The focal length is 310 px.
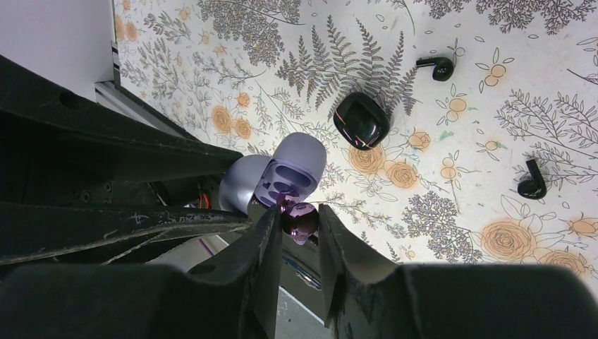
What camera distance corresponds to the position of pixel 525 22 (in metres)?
0.211

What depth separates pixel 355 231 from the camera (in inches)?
14.17

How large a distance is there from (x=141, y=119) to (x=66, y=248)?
1.600 feet

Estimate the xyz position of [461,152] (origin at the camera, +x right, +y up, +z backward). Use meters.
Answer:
(0.139, 0.017, -0.264)

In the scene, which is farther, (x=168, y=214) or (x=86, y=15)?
(x=86, y=15)

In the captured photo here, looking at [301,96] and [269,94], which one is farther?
[269,94]

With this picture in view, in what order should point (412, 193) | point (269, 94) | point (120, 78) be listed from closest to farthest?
point (412, 193) < point (269, 94) < point (120, 78)

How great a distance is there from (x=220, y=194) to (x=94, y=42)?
0.595 metres

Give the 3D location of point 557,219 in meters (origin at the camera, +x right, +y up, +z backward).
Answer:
(0.204, -0.037, -0.240)

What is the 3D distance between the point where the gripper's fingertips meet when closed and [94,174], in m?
0.105

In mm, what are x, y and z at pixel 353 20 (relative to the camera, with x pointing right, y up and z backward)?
(47, 139, -276)

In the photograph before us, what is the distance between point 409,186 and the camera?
0.302m

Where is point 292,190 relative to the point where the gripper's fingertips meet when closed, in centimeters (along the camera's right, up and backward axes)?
(-0.4, 1.0, -0.1)

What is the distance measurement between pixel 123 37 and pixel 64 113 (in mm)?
470

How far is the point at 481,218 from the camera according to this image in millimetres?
273

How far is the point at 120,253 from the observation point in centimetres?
13.6

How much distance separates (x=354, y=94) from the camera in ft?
0.933

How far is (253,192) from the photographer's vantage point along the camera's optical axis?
0.139 meters

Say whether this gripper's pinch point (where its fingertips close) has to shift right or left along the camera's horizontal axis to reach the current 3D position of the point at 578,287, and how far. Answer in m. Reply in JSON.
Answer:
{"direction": "right", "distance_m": 0.030}

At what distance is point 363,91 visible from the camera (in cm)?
29.5

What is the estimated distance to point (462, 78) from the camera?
0.799 ft

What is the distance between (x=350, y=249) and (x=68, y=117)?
116 mm

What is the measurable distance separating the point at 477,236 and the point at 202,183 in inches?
15.13

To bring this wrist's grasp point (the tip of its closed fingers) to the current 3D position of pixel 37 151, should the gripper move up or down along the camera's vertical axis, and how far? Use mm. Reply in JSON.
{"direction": "up", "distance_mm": 27}

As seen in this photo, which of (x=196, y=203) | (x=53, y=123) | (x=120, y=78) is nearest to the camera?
(x=53, y=123)

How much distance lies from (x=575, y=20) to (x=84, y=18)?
26.72 inches

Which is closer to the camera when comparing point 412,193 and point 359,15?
point 359,15
